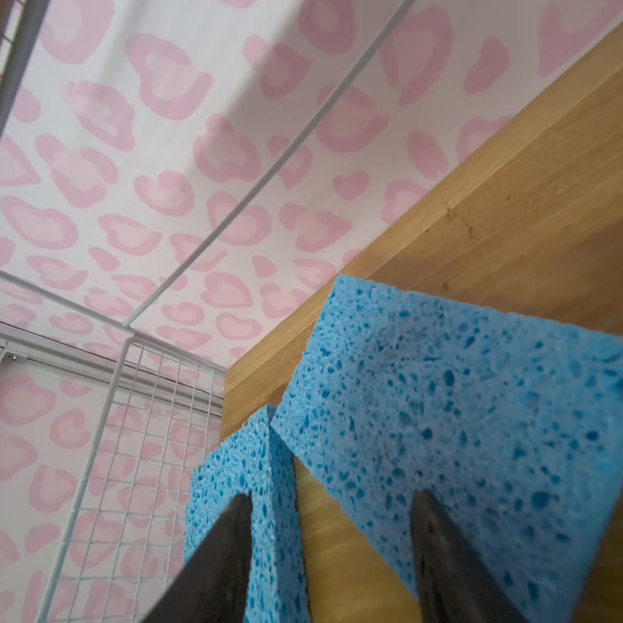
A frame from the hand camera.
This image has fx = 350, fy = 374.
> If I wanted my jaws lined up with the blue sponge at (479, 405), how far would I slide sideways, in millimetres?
Estimate: 42 millimetres right.
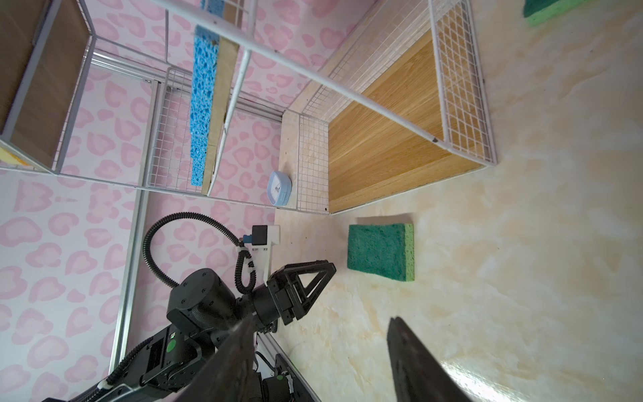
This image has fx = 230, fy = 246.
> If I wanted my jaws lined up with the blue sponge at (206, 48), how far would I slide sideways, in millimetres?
Estimate: 69 millimetres left.
